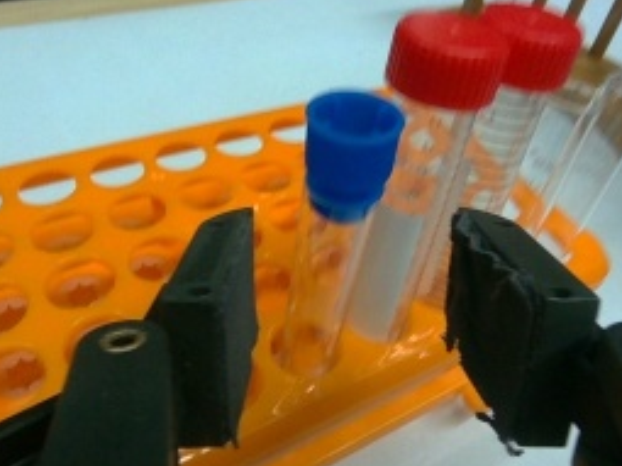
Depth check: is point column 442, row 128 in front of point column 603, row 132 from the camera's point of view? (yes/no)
Yes
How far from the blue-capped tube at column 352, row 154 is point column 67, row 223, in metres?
0.113 meters
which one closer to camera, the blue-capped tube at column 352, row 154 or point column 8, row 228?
The blue-capped tube at column 352, row 154
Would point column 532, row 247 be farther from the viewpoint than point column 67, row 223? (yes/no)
No
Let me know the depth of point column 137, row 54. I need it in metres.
0.338 meters
